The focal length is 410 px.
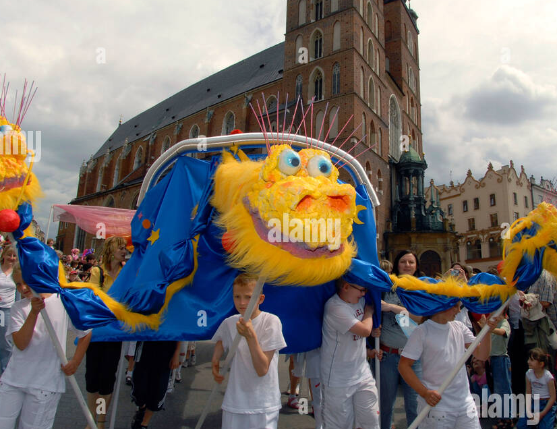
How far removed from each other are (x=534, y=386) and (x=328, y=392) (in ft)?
11.8

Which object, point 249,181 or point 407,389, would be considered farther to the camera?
point 407,389

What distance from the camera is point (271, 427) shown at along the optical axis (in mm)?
2740

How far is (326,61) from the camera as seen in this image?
1281 inches

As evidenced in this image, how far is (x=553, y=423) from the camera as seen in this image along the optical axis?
4.86 m

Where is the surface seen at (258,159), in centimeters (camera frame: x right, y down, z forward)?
(-21, -60, 473)

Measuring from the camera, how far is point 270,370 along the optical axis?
2.90 metres

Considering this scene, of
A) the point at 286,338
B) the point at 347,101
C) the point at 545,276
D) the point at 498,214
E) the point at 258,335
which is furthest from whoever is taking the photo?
the point at 498,214

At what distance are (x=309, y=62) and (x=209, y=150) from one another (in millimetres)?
30964

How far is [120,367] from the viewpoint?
4.83 m

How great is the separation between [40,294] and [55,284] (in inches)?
7.2

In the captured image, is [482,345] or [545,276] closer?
[482,345]

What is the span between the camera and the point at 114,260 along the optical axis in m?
5.67

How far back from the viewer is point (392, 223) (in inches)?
1341

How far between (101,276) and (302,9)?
114ft

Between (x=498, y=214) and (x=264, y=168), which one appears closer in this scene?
(x=264, y=168)

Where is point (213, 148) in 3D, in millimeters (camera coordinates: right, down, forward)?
(-731, -739, 4861)

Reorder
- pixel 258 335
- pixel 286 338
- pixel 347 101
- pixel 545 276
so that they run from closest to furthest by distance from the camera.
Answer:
1. pixel 258 335
2. pixel 286 338
3. pixel 545 276
4. pixel 347 101

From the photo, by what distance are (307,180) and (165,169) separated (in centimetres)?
306

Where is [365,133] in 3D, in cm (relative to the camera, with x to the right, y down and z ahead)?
(623, -567, 2955)

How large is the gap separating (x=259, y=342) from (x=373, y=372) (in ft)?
9.68

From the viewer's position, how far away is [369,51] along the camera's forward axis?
3397 cm

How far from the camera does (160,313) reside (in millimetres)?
3953
